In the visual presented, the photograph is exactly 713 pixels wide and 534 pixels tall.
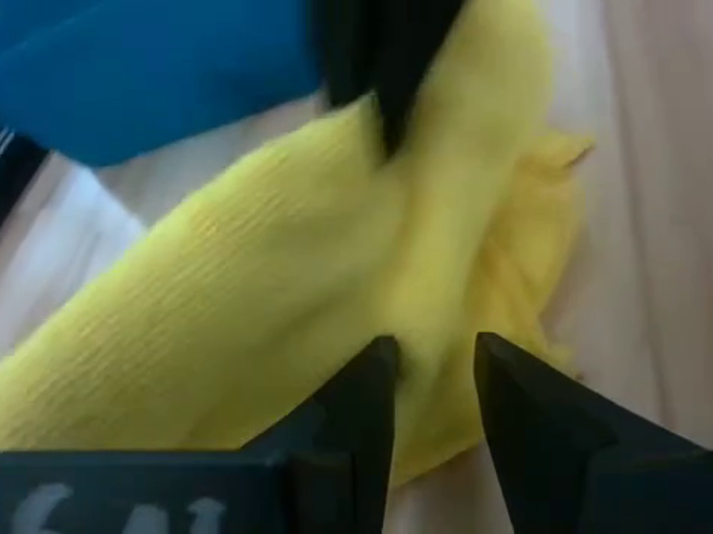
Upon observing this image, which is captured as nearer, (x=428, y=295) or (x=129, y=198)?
(x=428, y=295)

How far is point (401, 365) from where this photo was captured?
0.332 ft

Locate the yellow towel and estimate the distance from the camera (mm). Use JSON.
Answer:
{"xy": [431, 303], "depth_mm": 104}

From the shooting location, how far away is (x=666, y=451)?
0.05 metres

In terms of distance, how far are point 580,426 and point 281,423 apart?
0.131 feet

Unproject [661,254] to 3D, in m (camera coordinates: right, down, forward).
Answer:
(0.072, -0.003, 0.108)

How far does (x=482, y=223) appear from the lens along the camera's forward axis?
11.4cm

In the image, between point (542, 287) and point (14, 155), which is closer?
point (542, 287)

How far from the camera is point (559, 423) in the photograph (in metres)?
0.06

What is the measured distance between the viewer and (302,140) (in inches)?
3.78

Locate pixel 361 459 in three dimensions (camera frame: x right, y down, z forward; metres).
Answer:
(0.001, 0.024, 0.061)

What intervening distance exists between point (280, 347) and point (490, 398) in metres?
0.04

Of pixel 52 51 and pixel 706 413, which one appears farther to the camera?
pixel 52 51

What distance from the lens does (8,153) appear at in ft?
1.00

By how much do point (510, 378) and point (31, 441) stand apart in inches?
3.10

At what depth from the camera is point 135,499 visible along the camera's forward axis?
0.121 ft

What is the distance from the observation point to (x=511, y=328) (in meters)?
0.11
